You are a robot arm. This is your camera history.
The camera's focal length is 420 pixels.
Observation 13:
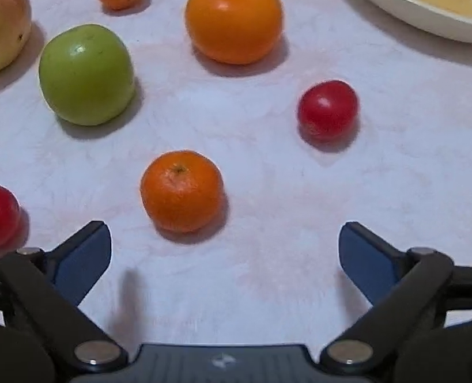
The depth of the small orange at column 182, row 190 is 0.178 m.
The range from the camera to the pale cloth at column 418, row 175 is 0.210 m.
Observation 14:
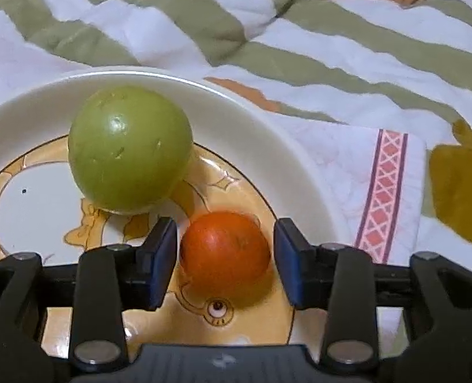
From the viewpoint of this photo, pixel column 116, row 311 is 0.075 m away.
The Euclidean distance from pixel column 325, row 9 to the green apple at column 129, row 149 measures 0.527 m.
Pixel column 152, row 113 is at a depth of 0.170 m.
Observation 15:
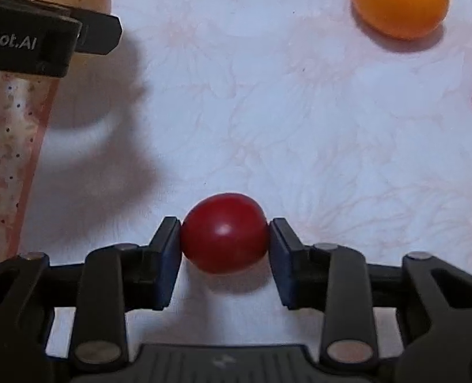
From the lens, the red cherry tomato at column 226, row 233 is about 0.140 m away.
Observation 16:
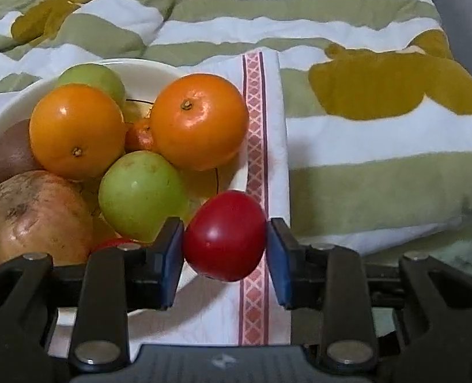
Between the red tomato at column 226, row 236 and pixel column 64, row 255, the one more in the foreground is the red tomato at column 226, row 236.
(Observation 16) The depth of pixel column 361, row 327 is 0.069 m.
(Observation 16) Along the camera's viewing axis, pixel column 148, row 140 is 0.272 m out.
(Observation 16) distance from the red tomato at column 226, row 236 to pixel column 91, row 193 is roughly 0.144 m
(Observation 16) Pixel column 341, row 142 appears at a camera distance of 0.451 m.
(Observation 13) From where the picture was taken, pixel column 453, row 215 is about 0.198 m away.
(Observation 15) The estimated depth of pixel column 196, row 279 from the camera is 0.192 m.
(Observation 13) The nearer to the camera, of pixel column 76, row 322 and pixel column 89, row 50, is pixel column 76, row 322.
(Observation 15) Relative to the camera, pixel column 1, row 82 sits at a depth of 0.238 m.
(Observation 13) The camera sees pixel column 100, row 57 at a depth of 0.198 m.
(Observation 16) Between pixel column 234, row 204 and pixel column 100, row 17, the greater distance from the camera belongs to pixel column 100, row 17.
